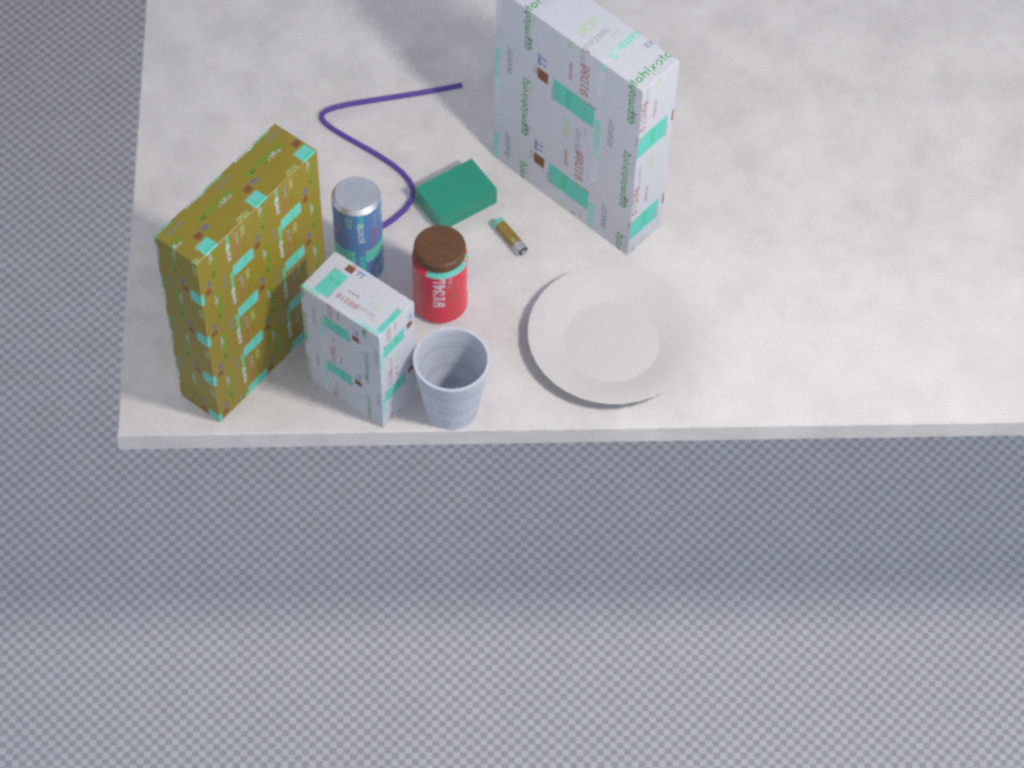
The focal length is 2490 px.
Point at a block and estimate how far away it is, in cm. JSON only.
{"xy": [456, 194], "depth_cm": 278.5}
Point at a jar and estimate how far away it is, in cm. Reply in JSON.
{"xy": [440, 274], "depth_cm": 264.4}
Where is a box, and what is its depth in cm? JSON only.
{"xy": [359, 338], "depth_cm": 253.3}
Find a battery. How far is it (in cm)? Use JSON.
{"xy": [510, 236], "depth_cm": 277.1}
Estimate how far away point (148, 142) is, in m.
2.851
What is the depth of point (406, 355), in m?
2.591
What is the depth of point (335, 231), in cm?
268.5
